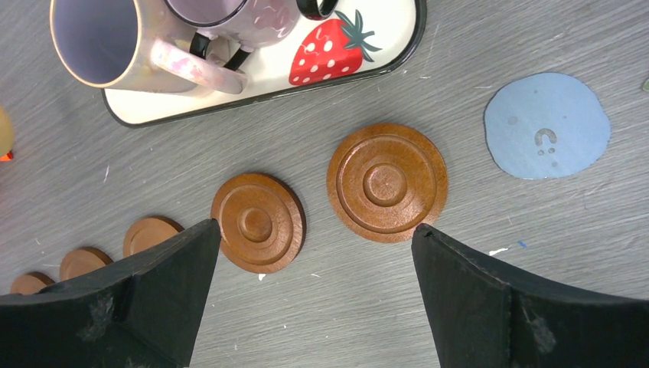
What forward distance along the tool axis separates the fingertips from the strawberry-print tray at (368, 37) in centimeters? Roughly 20.4 cm.
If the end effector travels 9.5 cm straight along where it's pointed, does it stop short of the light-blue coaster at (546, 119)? Yes.
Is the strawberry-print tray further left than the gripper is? No.
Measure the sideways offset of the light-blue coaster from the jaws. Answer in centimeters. 18.3 cm to the right.
